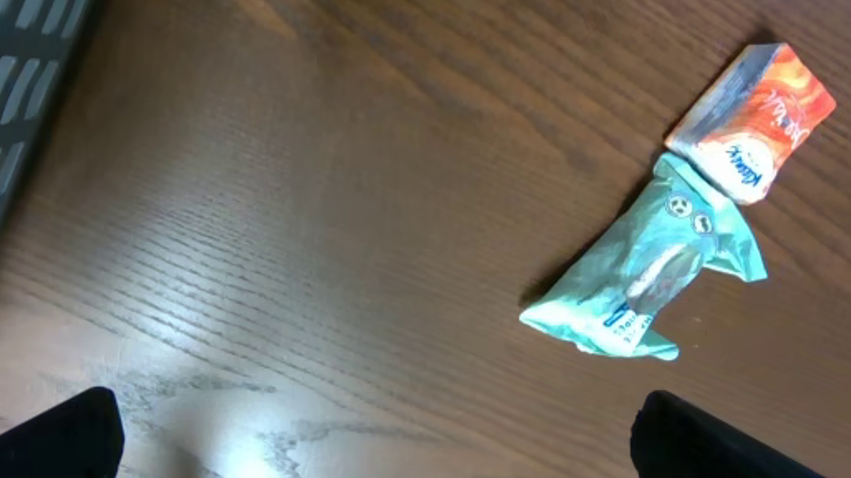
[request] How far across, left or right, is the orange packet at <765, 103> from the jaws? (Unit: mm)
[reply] 205 right
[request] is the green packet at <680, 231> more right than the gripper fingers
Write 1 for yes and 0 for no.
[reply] 1
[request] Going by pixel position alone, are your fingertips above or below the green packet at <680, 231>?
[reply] below
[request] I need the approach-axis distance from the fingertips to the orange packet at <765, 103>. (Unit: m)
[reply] 0.209
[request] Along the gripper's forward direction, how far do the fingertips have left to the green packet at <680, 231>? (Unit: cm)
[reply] 18.4
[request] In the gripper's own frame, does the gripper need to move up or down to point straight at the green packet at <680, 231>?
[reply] down
